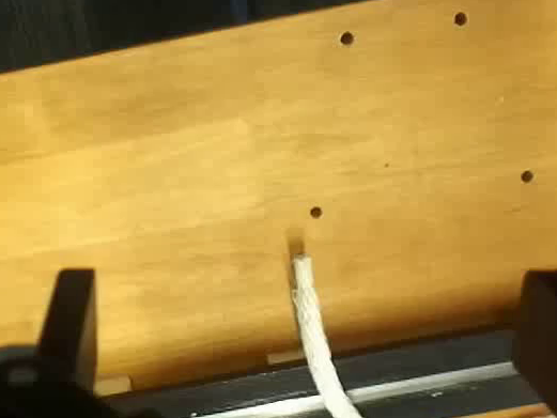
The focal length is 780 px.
what is distance of the light lengthwise groove at column 438, row 382 to the camera
a: 61.1 cm b: 125.6 cm
a
Give the 3D distance separating the spot at pixel column 312, row 389 and the light lengthwise groove at column 438, row 382.
a: 35.8 cm b: 4.8 cm c: 9.4 cm d: 18.3 cm
c
Along the viewing direction, how far away is the spot at pixel column 374, row 181?
a: 61.6 cm b: 107.1 cm
a
What's the z-distance of the spot at pixel column 392, row 250 from the camera?
a: 127.0 cm b: 89.8 cm c: 179.6 cm d: 63.5 cm
d
what is distance of the spot at pixel column 347, row 137 to the camera
a: 186.9 cm b: 60.4 cm c: 106.2 cm
b
Identify the one closer to the camera: the spot at pixel column 75, row 407 or the spot at pixel column 312, row 389.
a: the spot at pixel column 75, row 407 b: the spot at pixel column 312, row 389
a
What depth would a depth sensor at the camera report for the spot at pixel column 143, row 102?
a: 58.0 cm b: 108.7 cm
a
